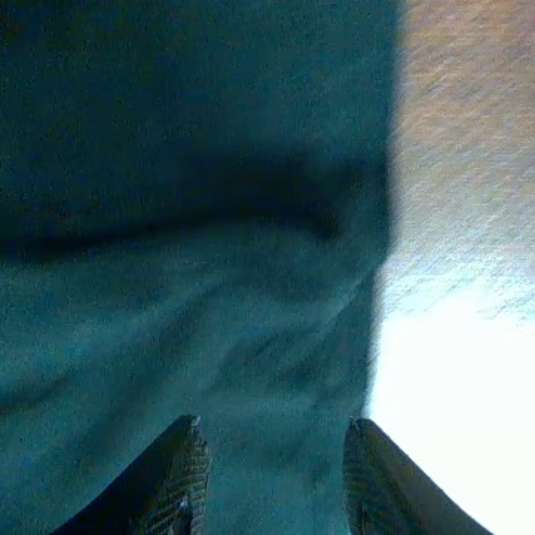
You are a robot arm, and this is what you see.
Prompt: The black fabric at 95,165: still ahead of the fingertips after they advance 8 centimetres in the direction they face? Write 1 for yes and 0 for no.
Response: 0

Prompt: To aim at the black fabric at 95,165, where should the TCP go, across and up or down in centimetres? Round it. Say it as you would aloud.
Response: Five centimetres to the left / four centimetres up.

